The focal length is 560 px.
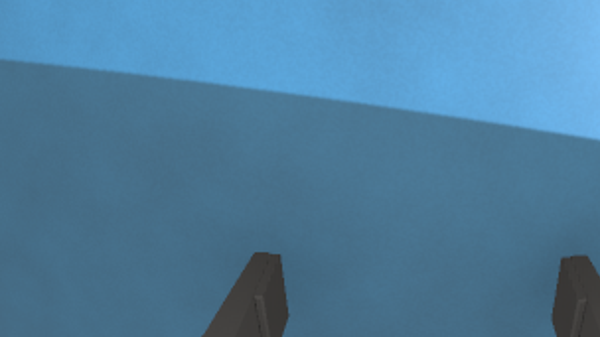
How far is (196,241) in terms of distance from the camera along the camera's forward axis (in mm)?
134

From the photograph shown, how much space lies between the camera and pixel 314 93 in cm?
11.1

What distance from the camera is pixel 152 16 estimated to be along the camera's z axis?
11.3cm

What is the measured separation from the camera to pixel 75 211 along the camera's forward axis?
141 mm

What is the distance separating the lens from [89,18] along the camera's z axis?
0.384 feet

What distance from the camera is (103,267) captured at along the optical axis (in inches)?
5.77

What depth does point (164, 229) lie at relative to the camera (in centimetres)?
13.5
